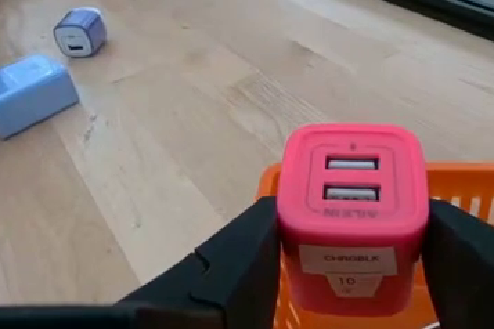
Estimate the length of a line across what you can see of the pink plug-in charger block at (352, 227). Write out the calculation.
Real size ≈ 4.8 cm
Edge pixels: (352, 125), (352, 315)
Apparent size = 315 − 125 = 190 px
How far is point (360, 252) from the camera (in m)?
0.096
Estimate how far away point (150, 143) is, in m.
0.273
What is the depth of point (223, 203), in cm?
23.0
